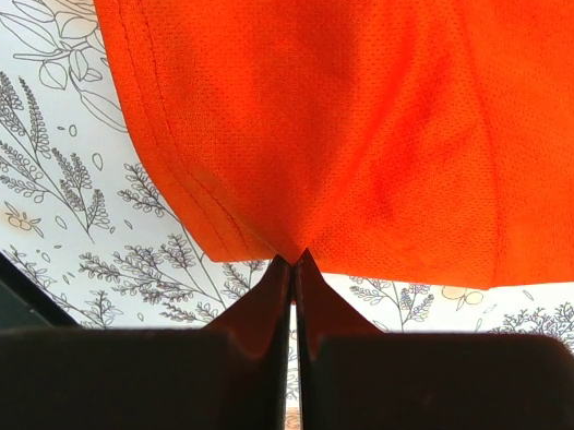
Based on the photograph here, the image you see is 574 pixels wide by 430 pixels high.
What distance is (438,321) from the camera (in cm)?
19.8

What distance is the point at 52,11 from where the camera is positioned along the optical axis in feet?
0.397

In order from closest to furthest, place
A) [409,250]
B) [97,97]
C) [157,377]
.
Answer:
1. [157,377]
2. [97,97]
3. [409,250]

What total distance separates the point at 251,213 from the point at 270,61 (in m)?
0.050

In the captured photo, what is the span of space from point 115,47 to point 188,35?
2.2 centimetres

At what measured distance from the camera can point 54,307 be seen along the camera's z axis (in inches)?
8.13

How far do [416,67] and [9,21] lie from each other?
119 millimetres

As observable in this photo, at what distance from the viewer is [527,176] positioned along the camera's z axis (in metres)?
0.144

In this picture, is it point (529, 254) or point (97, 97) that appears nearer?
point (97, 97)

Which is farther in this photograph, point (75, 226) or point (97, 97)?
point (75, 226)

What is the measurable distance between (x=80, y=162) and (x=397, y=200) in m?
0.113

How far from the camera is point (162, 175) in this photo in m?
0.145

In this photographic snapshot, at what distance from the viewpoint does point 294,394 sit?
0.165 ft

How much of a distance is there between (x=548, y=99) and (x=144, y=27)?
0.121 meters

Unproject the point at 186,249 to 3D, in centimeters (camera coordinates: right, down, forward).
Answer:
(-4.1, 1.4, 17.8)

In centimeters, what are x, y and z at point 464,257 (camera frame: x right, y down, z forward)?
(6.9, 1.6, 16.4)

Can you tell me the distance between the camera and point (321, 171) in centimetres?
13.3

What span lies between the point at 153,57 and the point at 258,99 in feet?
0.103

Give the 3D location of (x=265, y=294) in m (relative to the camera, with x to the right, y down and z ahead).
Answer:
(-0.005, 0.018, 0.101)

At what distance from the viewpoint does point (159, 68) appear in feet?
0.399

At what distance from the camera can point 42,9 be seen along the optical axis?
0.121 meters

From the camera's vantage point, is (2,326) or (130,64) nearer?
(130,64)

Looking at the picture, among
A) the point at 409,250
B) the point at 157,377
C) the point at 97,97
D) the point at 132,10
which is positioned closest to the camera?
the point at 157,377
